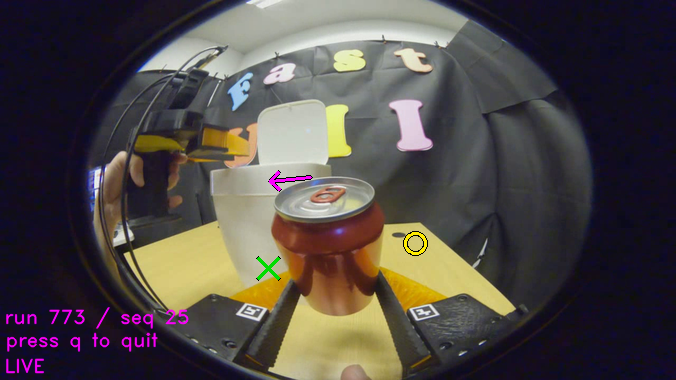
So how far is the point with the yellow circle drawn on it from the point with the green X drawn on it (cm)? 48.7 cm
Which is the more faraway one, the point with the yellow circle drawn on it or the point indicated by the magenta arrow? the point with the yellow circle drawn on it
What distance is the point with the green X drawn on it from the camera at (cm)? 25.0 cm
